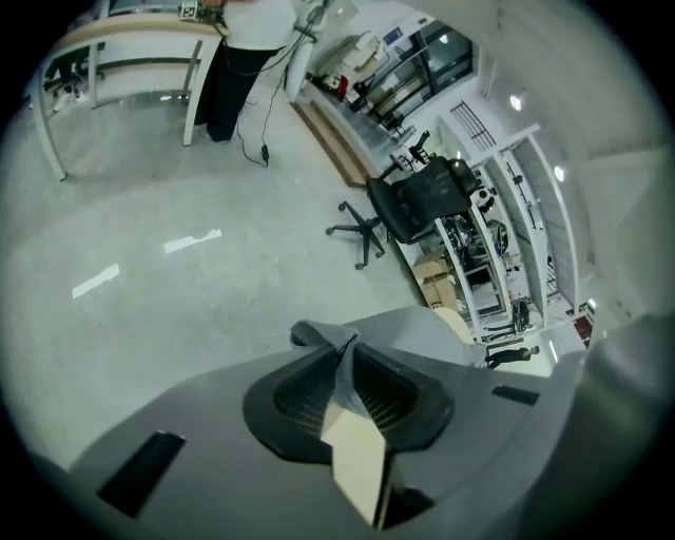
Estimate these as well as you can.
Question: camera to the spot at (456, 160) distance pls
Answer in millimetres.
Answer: 976

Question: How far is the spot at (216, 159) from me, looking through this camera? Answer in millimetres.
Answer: 847

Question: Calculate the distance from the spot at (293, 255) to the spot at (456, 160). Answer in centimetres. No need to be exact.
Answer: 148

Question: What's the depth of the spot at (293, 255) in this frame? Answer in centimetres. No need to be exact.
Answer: 105

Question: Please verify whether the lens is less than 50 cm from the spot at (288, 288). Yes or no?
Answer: No

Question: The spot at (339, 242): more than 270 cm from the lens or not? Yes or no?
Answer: No

